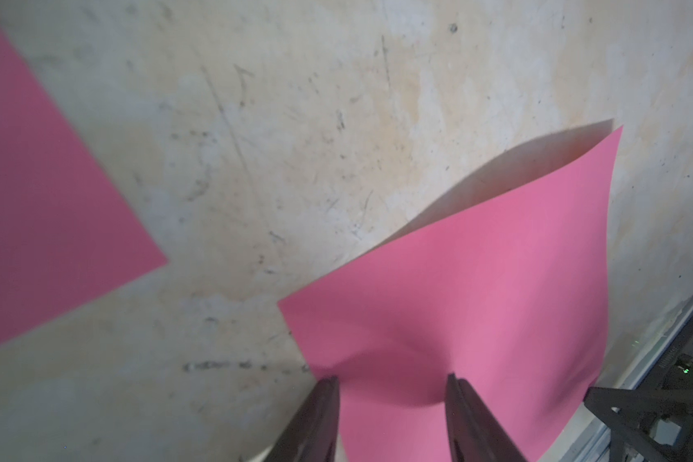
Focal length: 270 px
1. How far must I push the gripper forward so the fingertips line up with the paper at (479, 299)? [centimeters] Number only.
2.9
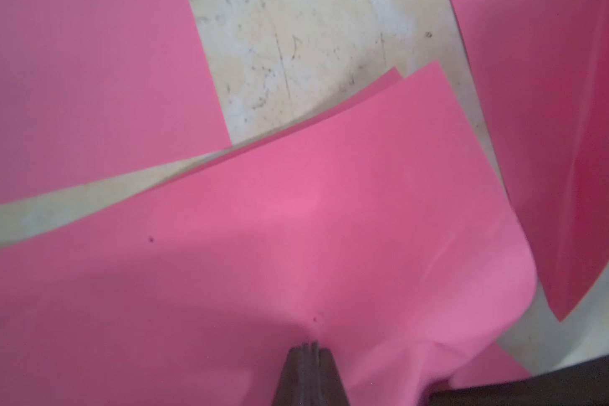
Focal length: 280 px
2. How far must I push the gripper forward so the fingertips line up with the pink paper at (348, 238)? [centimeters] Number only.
1.9
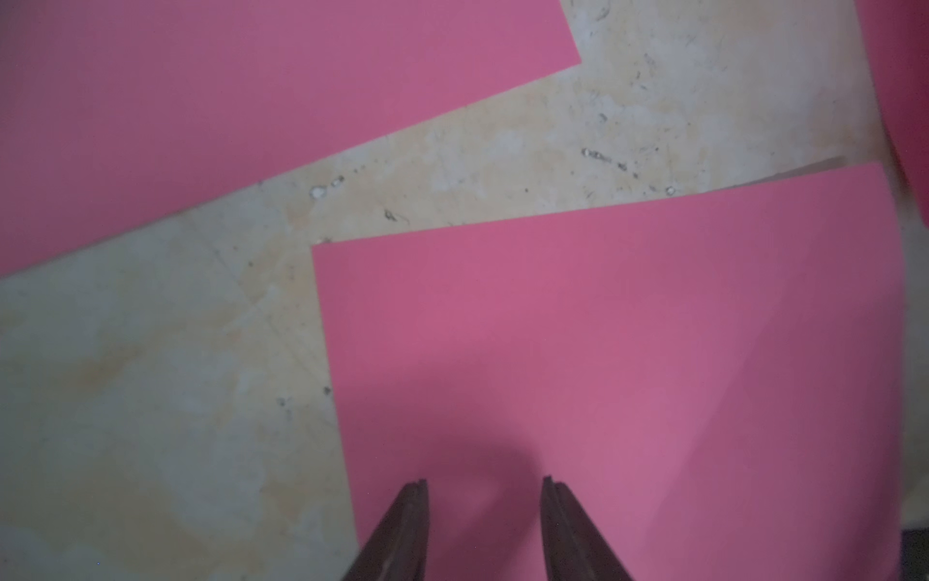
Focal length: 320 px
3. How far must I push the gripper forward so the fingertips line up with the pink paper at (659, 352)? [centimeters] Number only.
2.6
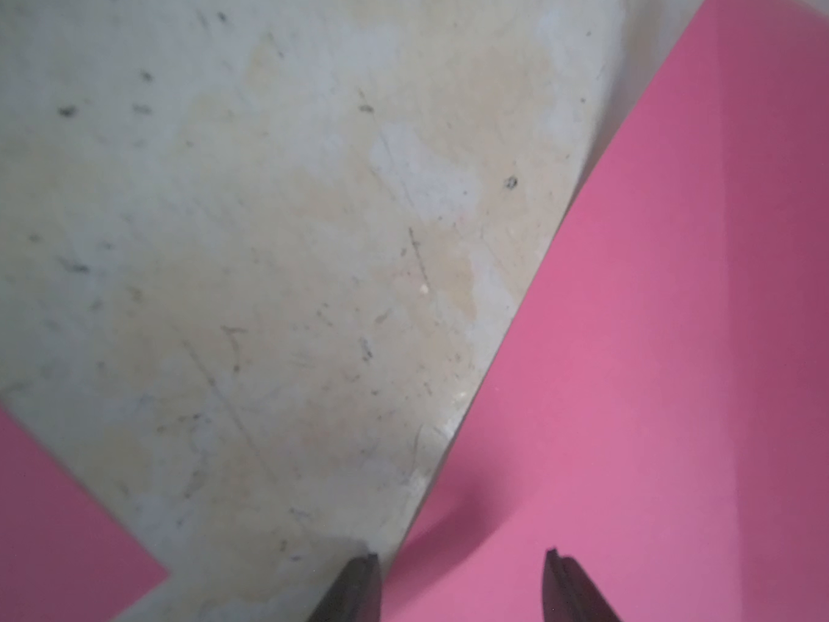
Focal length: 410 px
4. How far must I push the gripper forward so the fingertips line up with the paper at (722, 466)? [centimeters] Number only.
3.9
